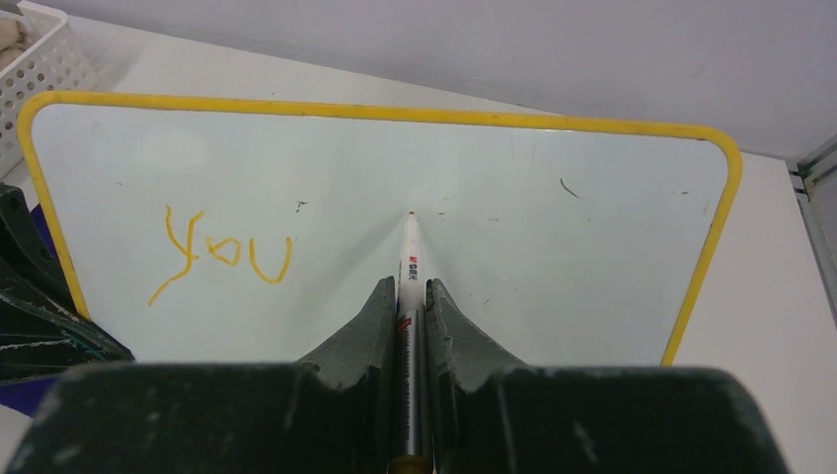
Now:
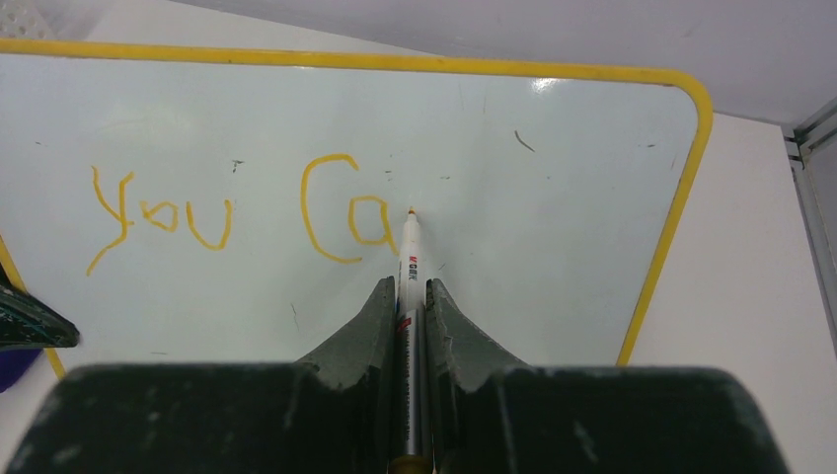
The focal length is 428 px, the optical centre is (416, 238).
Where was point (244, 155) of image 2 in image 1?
[308, 197]
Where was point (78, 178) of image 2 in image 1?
[152, 216]
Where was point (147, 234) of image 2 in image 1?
[210, 268]
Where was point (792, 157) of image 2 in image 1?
[797, 190]
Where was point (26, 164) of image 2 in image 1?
[106, 203]
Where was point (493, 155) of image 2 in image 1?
[539, 199]
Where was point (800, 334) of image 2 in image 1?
[816, 364]
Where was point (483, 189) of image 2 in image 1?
[528, 229]
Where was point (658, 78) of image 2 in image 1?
[692, 133]
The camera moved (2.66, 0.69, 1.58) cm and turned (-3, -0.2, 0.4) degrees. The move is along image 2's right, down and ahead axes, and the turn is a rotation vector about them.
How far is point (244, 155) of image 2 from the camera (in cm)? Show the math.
Same point in image 1: (308, 197)
Lens distortion: small
Without the rotation = (308, 197) rotated by (3, 0.2, -0.4) degrees = (309, 175)
Disparity in x = 309 - 244 = 65 px
Pixels from centre = 309 - 416 = -107 px
Depth = (focal length * move right - pixels from centre * move ahead) / disparity = (428 * 2.66 - (-107) * 1.58) / 65 = (1138.48 - (-169.06)) / 65 = 1307.54 / 65 = 20.1 cm
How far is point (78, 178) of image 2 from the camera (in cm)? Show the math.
Same point in image 1: (152, 216)
Lens distortion: small
Without the rotation = (152, 216) rotated by (3, 0.2, -0.4) degrees = (153, 195)
Disparity in x = 153 - 78 = 75 px
Pixels from centre = 153 - 416 = -263 px
Depth = (focal length * move right - pixels from centre * move ahead) / disparity = (428 * 2.66 - (-263) * 1.58) / 75 = (1138.48 - (-415.54)) / 75 = 1554.02 / 75 = 20.7 cm
